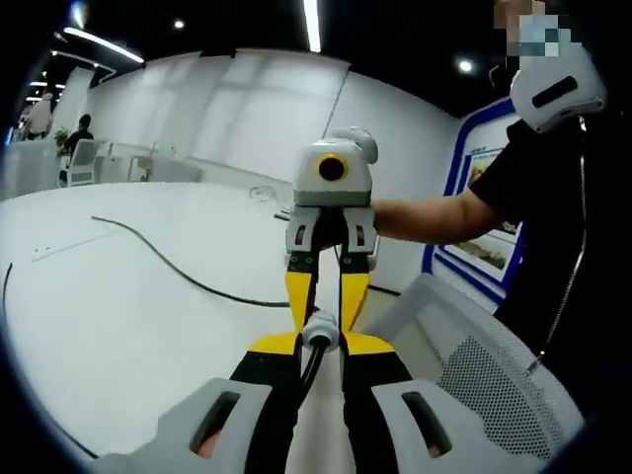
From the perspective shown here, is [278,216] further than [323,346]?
Yes

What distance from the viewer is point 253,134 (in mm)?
2311

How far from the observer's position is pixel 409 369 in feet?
0.698

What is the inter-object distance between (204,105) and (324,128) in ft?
5.931

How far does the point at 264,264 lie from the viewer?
0.504 meters

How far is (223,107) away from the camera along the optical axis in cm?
222.7

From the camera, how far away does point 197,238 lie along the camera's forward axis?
1.635ft

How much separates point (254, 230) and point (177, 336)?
57.5 centimetres

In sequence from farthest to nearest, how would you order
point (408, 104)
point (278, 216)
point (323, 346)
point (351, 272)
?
point (408, 104)
point (278, 216)
point (351, 272)
point (323, 346)

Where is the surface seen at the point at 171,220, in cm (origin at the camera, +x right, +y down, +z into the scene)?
(-46.9, -5.5, 53.9)

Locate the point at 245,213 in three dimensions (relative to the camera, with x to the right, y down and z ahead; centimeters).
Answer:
(-35.6, -11.8, 95.6)

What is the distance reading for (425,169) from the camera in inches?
87.23

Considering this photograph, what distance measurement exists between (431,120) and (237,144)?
2.511 metres

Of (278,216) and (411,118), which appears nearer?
(278,216)

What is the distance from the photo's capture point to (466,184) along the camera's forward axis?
1.642 metres

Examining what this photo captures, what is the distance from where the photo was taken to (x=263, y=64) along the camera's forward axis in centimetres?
208.9

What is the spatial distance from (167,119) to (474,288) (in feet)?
14.193
